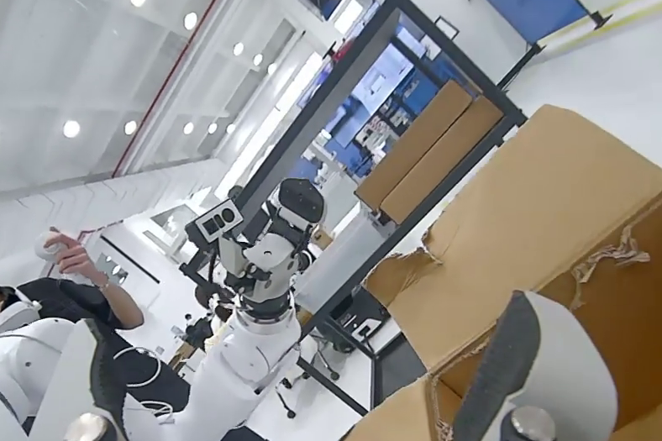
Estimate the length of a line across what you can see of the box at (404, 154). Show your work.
True size ≈ 30.8 cm
Opposite edges: (363, 202), (462, 88)
Size in the image = √((462 - 363)² + (202 - 88)²) = 151 px
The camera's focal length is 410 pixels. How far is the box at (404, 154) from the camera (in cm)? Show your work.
Distance from the camera = focal length · true size / size in the image = 410 · 30.8 / 151 = 83.6 cm
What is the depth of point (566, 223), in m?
0.314
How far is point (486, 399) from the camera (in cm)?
9.0
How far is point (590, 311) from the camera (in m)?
0.313
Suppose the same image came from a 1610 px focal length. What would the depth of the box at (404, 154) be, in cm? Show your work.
Distance from the camera = focal length · true size / size in the image = 1610 · 30.8 / 151 = 328.4 cm
